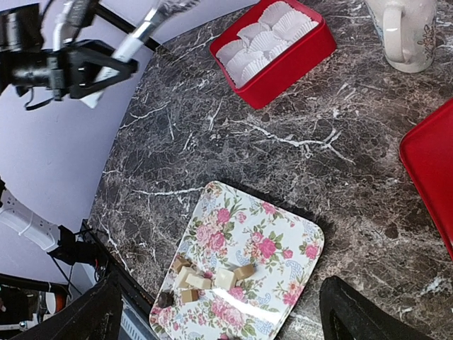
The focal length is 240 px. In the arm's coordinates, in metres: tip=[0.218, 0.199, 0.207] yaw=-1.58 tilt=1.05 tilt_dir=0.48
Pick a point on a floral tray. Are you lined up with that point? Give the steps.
Floral tray: pixel (236, 229)
Spot straight below the gripper: (333, 274)
Error right in the image ≈ -0.133 m
Error up in the image ≈ 0.072 m
Image right, in the arm's axes = (cos(yaw), sin(yaw)) = (cos(-1.58), sin(-1.58)) = (-0.009, -1.000)
Image up, in the arm's axes = (-sin(yaw), cos(yaw)) = (1.000, -0.009)
Move = error right · image right + error up · image up = -0.133 · (-0.009, -1.000) + 0.072 · (1.000, -0.009) = (0.073, 0.132) m
New position = tip + move = (0.218, 0.199) + (0.073, 0.132) = (0.291, 0.331) m
Length of the move = √(0.073² + 0.132²) = 0.151 m
Lined up (within 0.02 m)? 0.151 ≥ 0.02, so no
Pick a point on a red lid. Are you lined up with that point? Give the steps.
Red lid: pixel (427, 146)
Spot straight below the gripper: (333, 274)
Error right in the image ≈ 0.136 m
Error up in the image ≈ 0.115 m
Image right, in the arm's axes = (cos(yaw), sin(yaw)) = (cos(-1.58), sin(-1.58)) = (-0.009, -1.000)
Image up, in the arm's axes = (-sin(yaw), cos(yaw)) = (1.000, -0.009)
Move = error right · image right + error up · image up = 0.136 · (-0.009, -1.000) + 0.115 · (1.000, -0.009) = (0.114, -0.137) m
New position = tip + move = (0.218, 0.199) + (0.114, -0.137) = (0.332, 0.062) m
Length of the move = √(0.114² + (-0.137)²) = 0.178 m
Lined up (within 0.02 m)? 0.178 ≥ 0.02, so no
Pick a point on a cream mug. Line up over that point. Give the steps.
Cream mug: pixel (391, 18)
Spot straight below the gripper: (333, 274)
Error right in the image ≈ 0.134 m
Error up in the image ≈ 0.193 m
Image right, in the arm's axes = (cos(yaw), sin(yaw)) = (cos(-1.58), sin(-1.58)) = (-0.009, -1.000)
Image up, in the arm's axes = (-sin(yaw), cos(yaw)) = (1.000, -0.009)
Move = error right · image right + error up · image up = 0.134 · (-0.009, -1.000) + 0.193 · (1.000, -0.009) = (0.192, -0.136) m
New position = tip + move = (0.218, 0.199) + (0.192, -0.136) = (0.410, 0.063) m
Length of the move = √(0.192² + (-0.136)²) = 0.235 m
Lined up to begin with (within 0.02 m)? 0.235 ≥ 0.02, so no
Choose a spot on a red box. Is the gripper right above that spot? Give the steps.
Red box: pixel (293, 64)
Spot straight below the gripper: (333, 274)
Error right in the image ≈ 0.004 m
Error up in the image ≈ 0.288 m
Image right, in the arm's axes = (cos(yaw), sin(yaw)) = (cos(-1.58), sin(-1.58)) = (-0.009, -1.000)
Image up, in the arm's axes = (-sin(yaw), cos(yaw)) = (1.000, -0.009)
Move = error right · image right + error up · image up = 0.004 · (-0.009, -1.000) + 0.288 · (1.000, -0.009) = (0.288, -0.007) m
New position = tip + move = (0.218, 0.199) + (0.288, -0.007) = (0.506, 0.192) m
Length of the move = √(0.288² + (-0.007)²) = 0.288 m
Lined up (within 0.02 m)? 0.288 ≥ 0.02, so no
